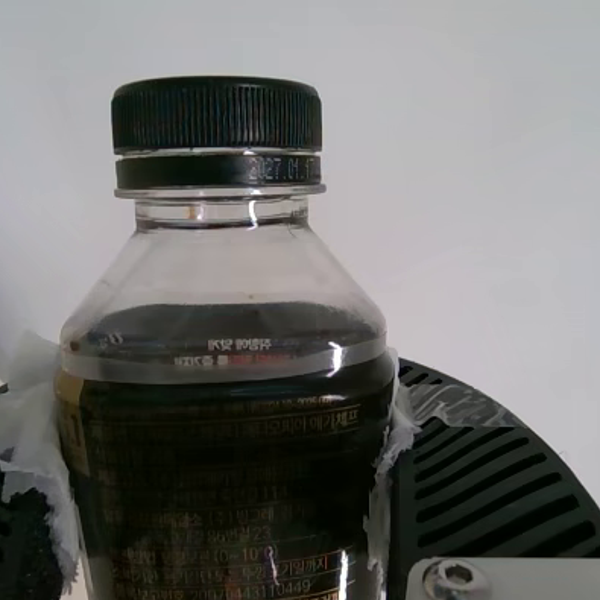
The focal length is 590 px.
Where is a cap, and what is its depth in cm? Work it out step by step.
Position in the image: (243, 132)
Edges: (215, 76), (218, 185)
Apparent size = √((218 - 215)² + (185 - 76)²) = 109 px
Actual size ≈ 1.6 cm
Distance = focal length × actual size / apparent size = 590 × 1.6 / 109 = 8.7 cm
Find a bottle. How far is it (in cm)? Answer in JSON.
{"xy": [227, 375], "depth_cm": 8.7}
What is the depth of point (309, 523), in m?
0.094
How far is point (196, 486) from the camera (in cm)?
8.9
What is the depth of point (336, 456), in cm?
9.3
